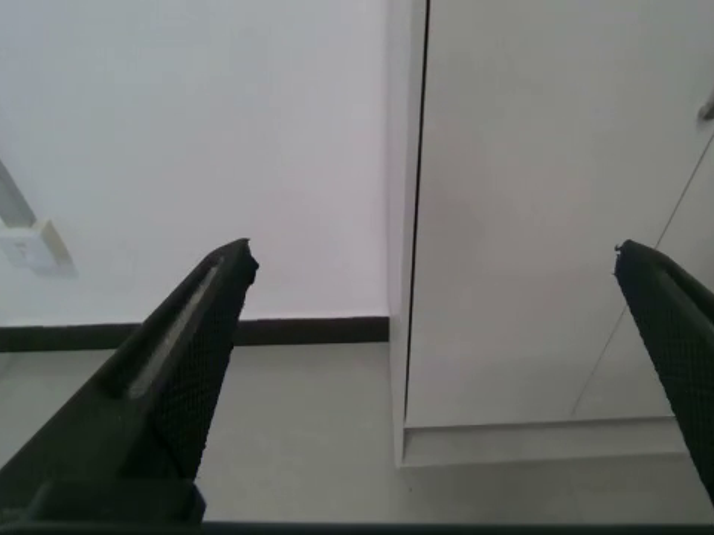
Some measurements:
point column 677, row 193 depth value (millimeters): 458
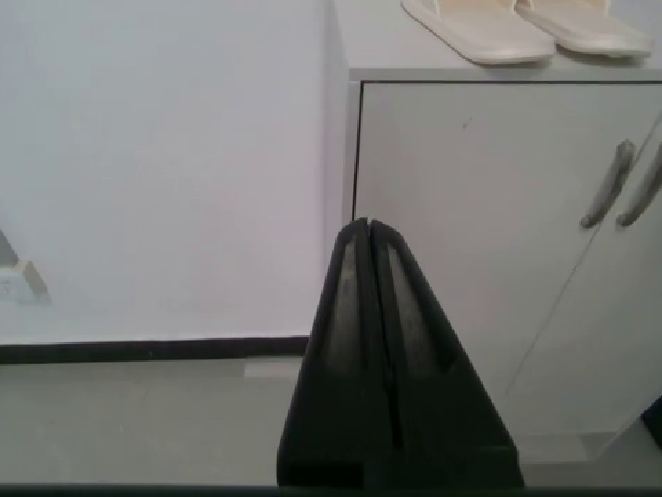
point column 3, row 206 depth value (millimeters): 758
